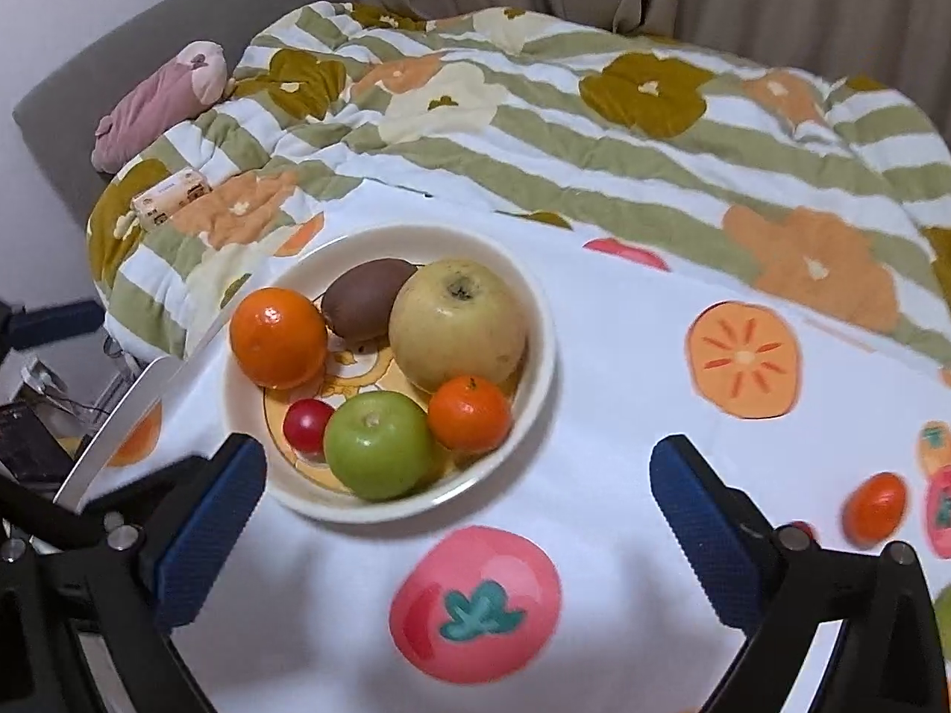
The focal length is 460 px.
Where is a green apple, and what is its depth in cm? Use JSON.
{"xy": [379, 447], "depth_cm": 19.2}
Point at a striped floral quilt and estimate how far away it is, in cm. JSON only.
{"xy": [802, 188], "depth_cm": 52.0}
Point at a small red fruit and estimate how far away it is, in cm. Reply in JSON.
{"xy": [304, 423], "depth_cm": 22.8}
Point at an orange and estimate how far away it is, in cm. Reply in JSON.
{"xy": [275, 329], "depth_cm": 23.9}
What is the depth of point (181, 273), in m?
0.68
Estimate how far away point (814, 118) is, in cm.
65.9
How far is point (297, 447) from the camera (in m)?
0.23
